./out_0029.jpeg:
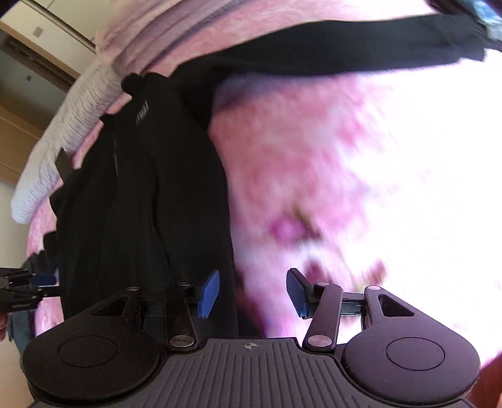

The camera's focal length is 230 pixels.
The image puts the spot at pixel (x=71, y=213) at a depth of 16 inches.
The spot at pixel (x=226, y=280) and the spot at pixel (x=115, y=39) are 29 inches apart.
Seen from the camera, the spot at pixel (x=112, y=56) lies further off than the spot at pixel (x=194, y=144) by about 10 inches.
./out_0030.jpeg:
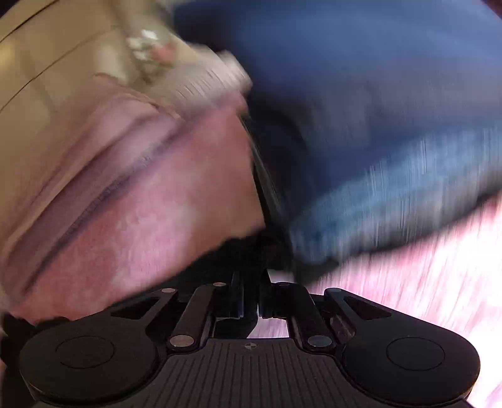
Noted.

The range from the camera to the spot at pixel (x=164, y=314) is 3 inches.
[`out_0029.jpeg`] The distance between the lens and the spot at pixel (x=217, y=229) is 8 inches.
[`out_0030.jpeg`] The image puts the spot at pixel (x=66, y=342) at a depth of 2 inches.
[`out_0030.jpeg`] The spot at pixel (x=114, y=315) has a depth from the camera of 3 inches.
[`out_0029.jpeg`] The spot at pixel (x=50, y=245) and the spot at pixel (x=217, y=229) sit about 23 inches from each other.
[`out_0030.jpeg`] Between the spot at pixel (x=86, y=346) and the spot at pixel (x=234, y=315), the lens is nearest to the spot at pixel (x=86, y=346).
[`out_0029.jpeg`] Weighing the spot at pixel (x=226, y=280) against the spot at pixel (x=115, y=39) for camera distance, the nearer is the spot at pixel (x=226, y=280).
